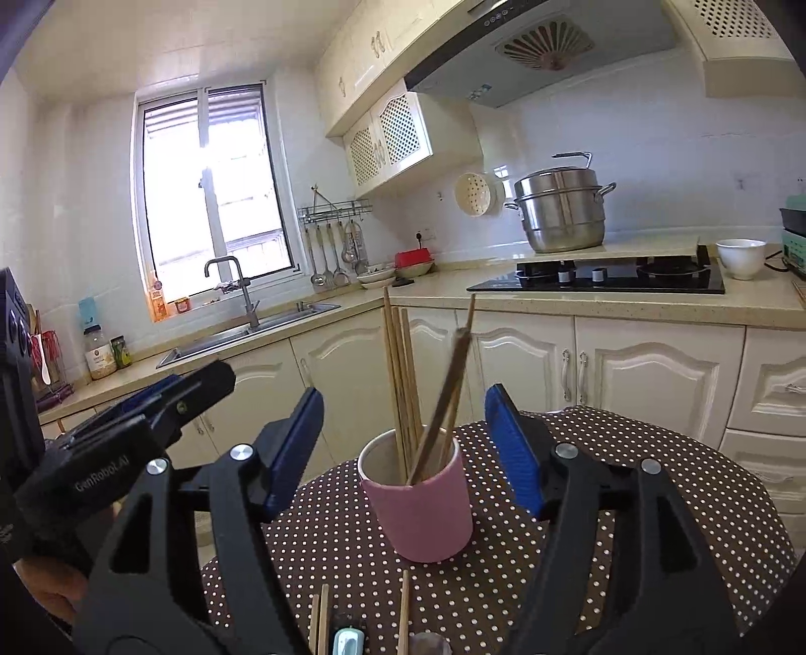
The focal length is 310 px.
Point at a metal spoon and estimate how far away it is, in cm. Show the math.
Pixel: (328, 276)
Edges: (318, 223), (330, 288)
Apparent size = √((330 - 318)² + (288 - 223)²) = 66 px
Physical size ≈ 37.0 cm
Depth = focal length × physical size / apparent size = 310 × 37.0 / 66 = 173.8 cm
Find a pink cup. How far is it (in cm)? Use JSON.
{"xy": [426, 519], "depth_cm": 19.4}
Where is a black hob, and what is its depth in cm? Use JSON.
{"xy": [608, 273], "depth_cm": 66.2}
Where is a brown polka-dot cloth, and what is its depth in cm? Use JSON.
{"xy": [328, 537], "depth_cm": 25.1}
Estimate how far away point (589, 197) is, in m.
0.714
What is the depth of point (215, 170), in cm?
138.5
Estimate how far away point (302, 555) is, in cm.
22.7
